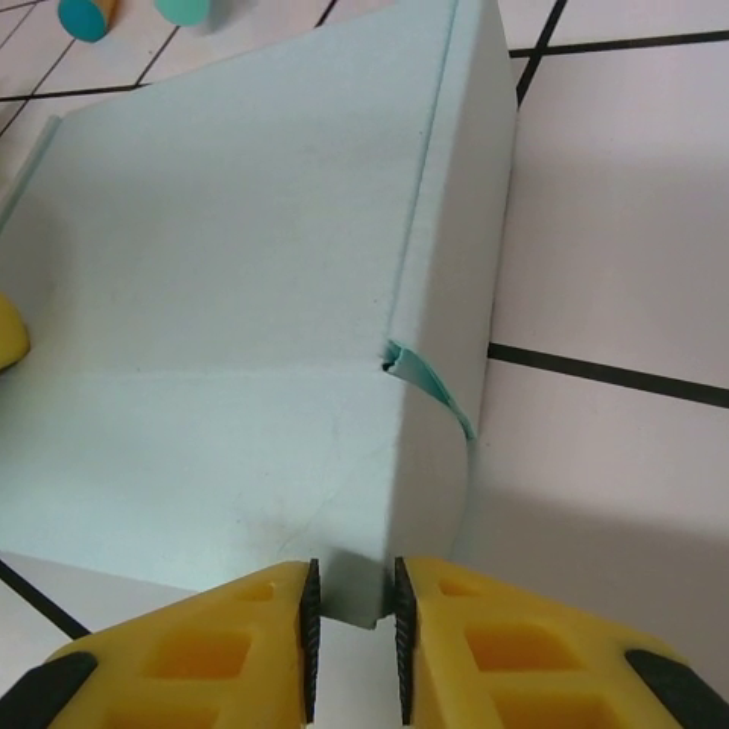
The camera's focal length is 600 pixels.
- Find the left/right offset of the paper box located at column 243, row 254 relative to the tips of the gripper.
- Left: 0.024 m.
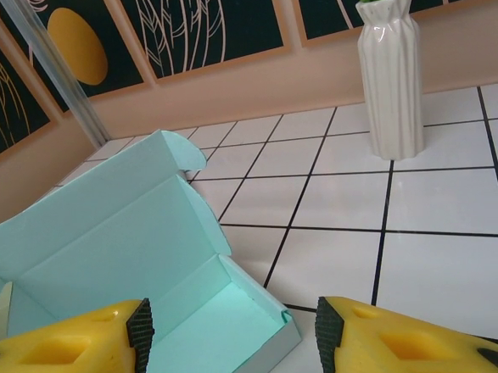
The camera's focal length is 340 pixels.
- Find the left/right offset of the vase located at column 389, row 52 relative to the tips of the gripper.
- Right: 0.162 m.
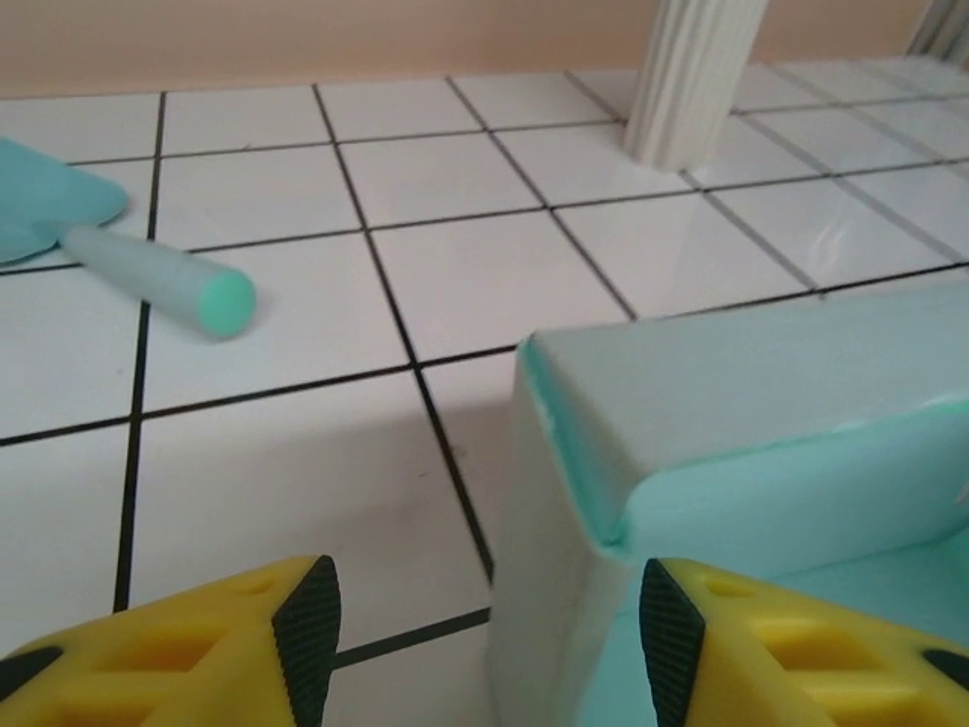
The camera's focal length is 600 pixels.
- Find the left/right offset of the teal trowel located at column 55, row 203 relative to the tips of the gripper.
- Left: 0.201 m.
